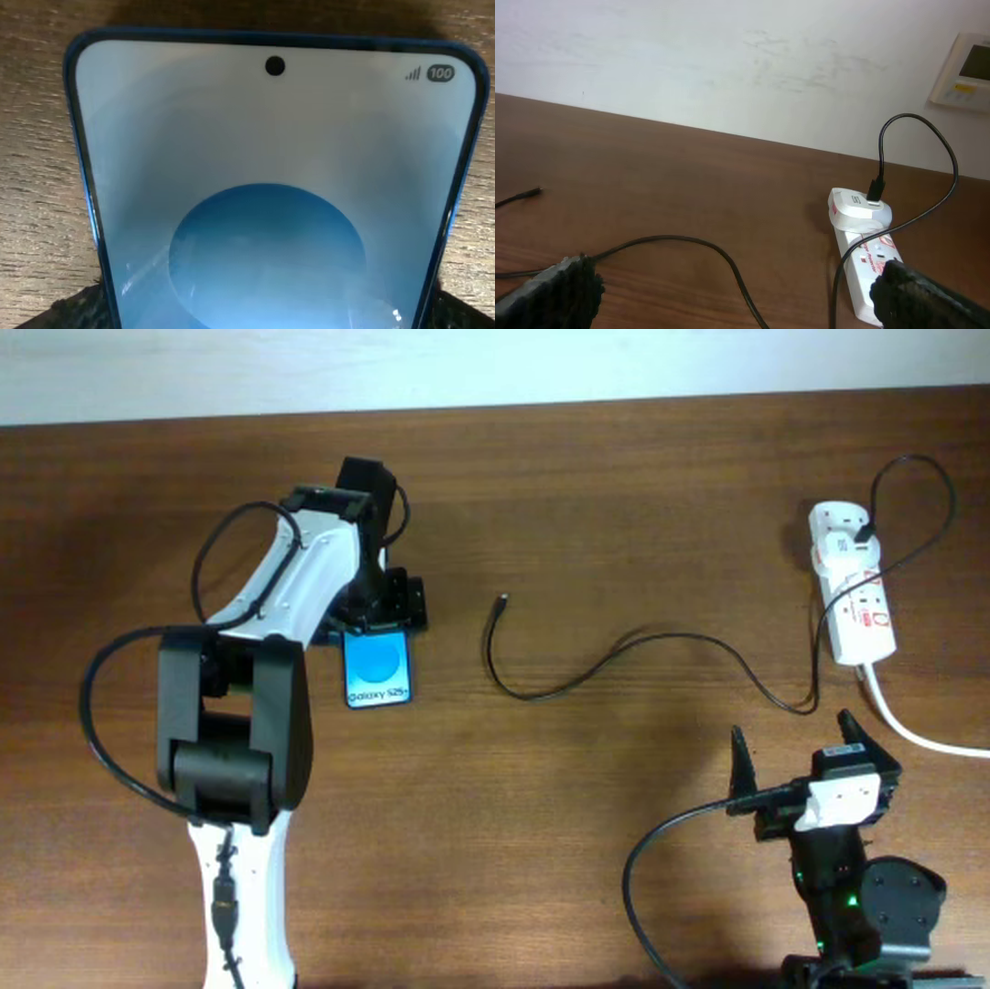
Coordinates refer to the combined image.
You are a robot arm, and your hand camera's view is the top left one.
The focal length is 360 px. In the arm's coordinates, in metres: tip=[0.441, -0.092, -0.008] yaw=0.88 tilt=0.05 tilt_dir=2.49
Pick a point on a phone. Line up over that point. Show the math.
Phone: pixel (274, 201)
Where the gripper would land: (273, 307)
Offset right in the picture ≈ 0.000 m
Offset up in the picture ≈ 0.035 m
Picture right, in the arm's axes = (cos(yaw), sin(yaw)) = (cos(0.88), sin(0.88)) = (0.637, 0.771)
Picture up, in the arm's axes = (-sin(yaw), cos(yaw)) = (-0.771, 0.637)
Move = offset right * picture right + offset up * picture up = 0.000 * (0.637, 0.771) + 0.035 * (-0.771, 0.637) = (-0.027, 0.022) m
Target = tip + move = (0.441, -0.092) + (-0.027, 0.022) = (0.414, -0.070) m
Length of the move = sqrt((-0.027)^2 + 0.022^2) = 0.035 m
Lined up before moving (within 0.02 m)? 0.035 >= 0.02, so no
